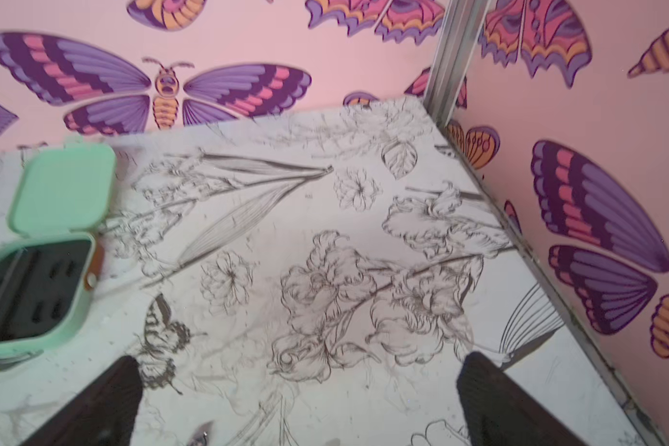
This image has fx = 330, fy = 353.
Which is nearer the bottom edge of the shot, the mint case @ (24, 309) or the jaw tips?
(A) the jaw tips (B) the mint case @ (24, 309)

A

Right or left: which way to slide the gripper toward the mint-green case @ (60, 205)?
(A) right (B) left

B

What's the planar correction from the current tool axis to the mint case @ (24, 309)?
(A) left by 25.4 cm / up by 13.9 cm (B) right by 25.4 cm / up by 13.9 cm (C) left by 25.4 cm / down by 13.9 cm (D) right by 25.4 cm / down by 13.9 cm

C

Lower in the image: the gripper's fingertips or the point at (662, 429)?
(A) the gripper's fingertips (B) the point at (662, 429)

B

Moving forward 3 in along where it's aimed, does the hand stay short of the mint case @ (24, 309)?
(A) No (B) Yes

B

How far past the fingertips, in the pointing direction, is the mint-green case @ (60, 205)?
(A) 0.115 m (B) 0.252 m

B

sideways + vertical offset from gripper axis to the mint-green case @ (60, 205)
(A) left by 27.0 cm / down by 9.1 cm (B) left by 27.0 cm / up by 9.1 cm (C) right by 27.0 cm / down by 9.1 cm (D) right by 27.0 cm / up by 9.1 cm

A

